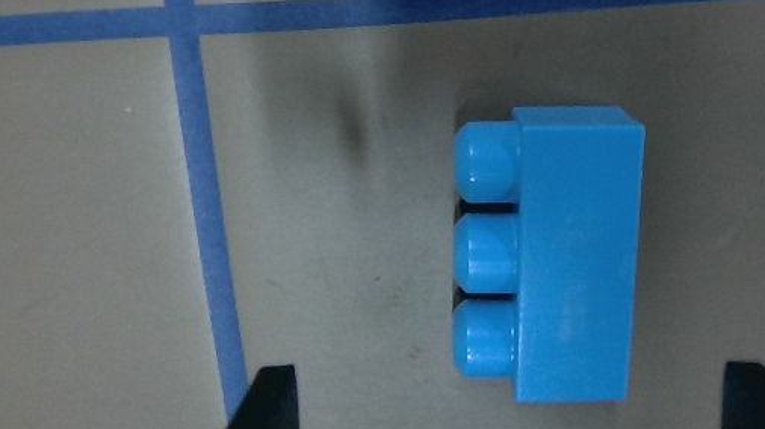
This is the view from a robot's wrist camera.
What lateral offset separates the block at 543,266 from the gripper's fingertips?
1.1 cm right
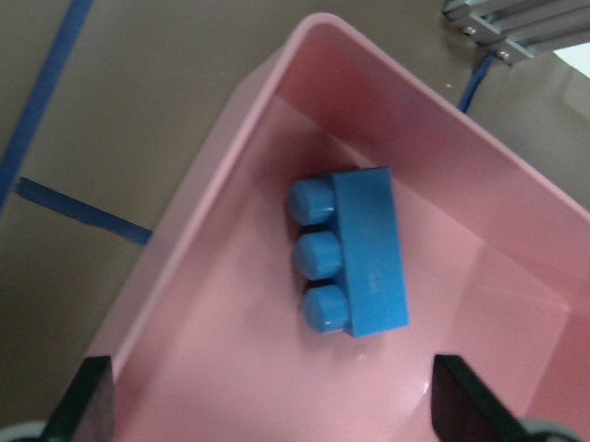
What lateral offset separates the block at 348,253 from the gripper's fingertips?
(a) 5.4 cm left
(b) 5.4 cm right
b
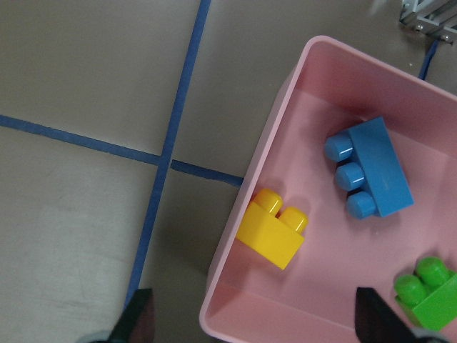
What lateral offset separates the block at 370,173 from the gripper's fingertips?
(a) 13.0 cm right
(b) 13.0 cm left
a
